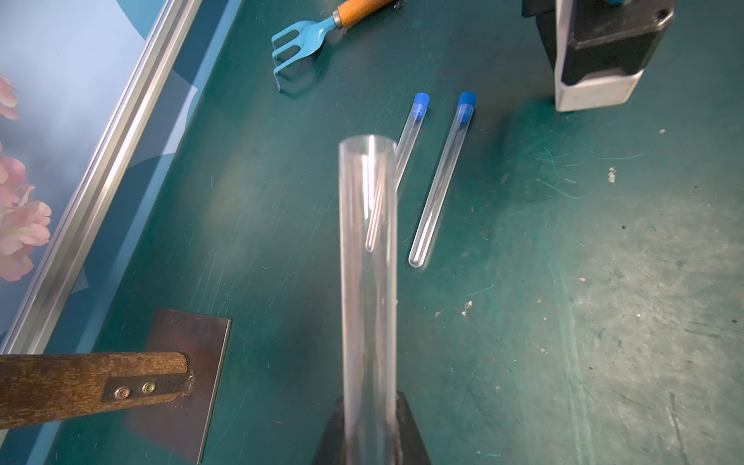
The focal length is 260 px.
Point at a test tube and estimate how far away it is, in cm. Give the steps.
Location: (466, 105)
Edges: (413, 267), (470, 92)
Span in pixels = √((470 - 413)² + (267 - 92)²) = 184 px
Actual span ≈ 16.0 cm
Distance = focal length · actual span / span in pixels = 260 · 16.0 / 184 = 22.6 cm
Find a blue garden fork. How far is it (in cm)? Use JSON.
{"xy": [308, 36], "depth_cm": 33.8}
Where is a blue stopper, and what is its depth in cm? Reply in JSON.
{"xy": [422, 99], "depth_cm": 25.7}
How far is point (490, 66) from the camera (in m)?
0.252
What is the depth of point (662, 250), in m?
0.173
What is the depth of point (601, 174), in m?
0.196
